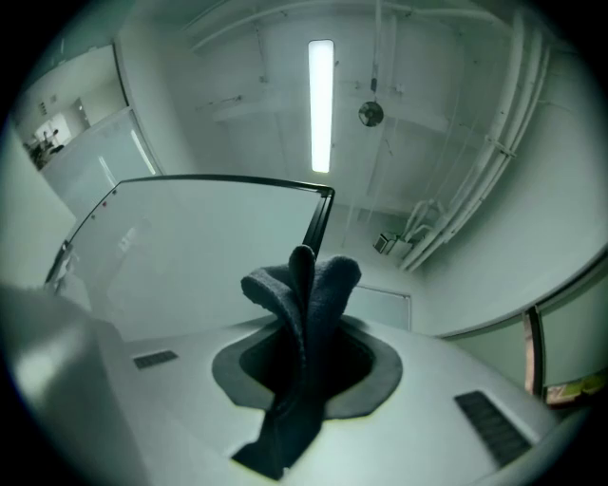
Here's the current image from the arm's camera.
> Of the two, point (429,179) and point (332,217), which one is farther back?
point (332,217)
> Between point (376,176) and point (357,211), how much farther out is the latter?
0.65 m
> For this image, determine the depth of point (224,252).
0.16 m
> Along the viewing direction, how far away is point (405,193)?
1.90 m
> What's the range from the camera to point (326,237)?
2.51 m
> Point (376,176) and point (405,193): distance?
0.52 m
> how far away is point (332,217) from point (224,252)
2.65 m
